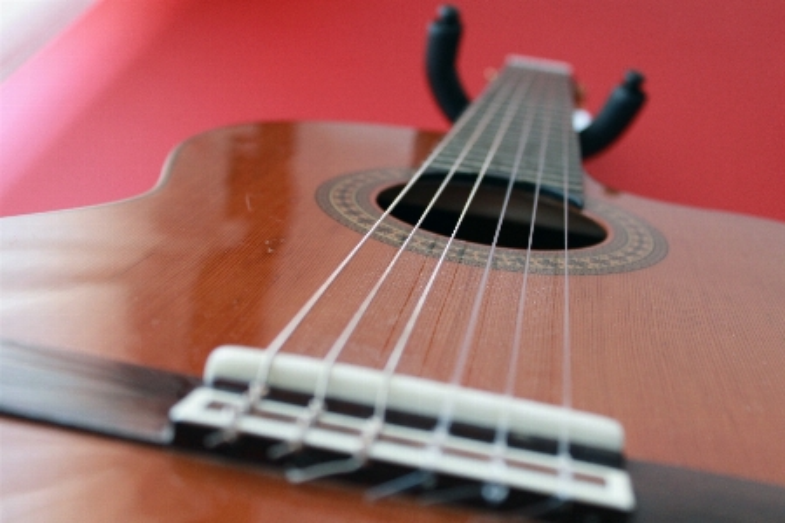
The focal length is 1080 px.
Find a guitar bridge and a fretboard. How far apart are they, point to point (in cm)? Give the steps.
Guitar bridge: pixel (407, 434), depth ≈ 23.5 cm
Fretboard: pixel (520, 128), depth ≈ 44.8 cm
Gap in the image plane ≈ 10.6 cm
Depth gap = 44.8 - 23.5 = 21.3 cm
Distance = √(gap in the image plane² + depth gap²) = √(10.6² + 21.3²) = 23.8 cm
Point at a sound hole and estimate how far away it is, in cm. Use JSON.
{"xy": [489, 215], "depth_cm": 38.0}
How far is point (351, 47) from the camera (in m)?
0.635
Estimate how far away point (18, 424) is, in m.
0.232
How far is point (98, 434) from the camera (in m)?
0.232
